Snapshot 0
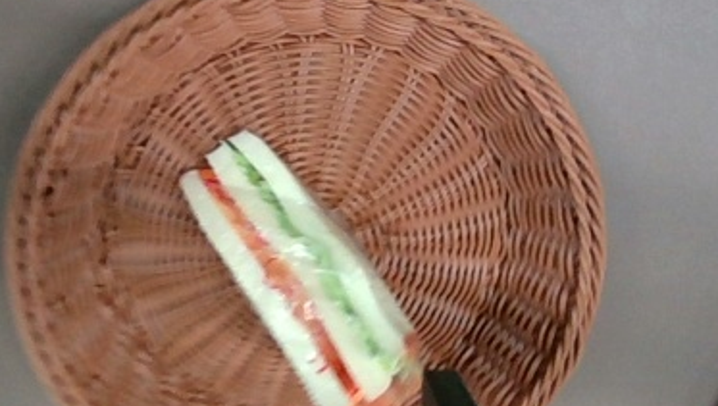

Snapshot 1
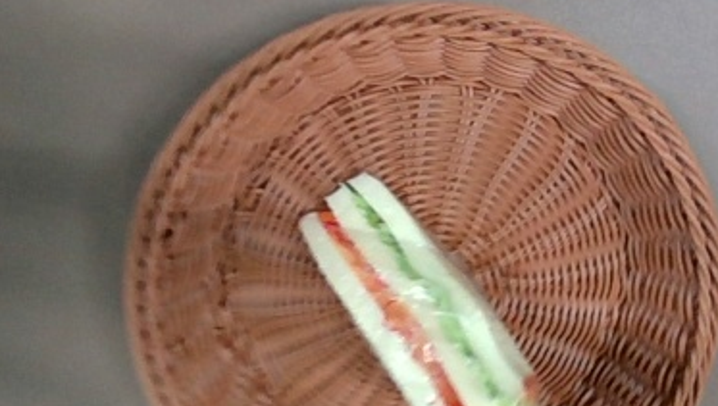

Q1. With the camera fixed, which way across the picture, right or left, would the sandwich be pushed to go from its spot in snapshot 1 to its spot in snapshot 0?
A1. left

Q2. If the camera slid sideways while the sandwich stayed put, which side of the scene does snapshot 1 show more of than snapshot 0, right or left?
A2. left

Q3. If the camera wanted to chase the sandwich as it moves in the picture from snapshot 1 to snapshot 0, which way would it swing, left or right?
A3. left

